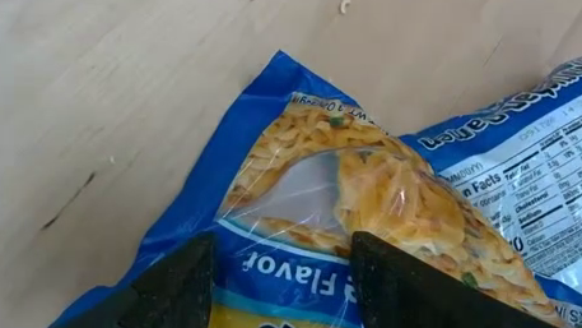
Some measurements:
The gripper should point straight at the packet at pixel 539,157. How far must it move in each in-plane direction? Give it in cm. Right 8.6 cm, up 1.6 cm.
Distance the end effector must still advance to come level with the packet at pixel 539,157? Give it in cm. ~3.1 cm.
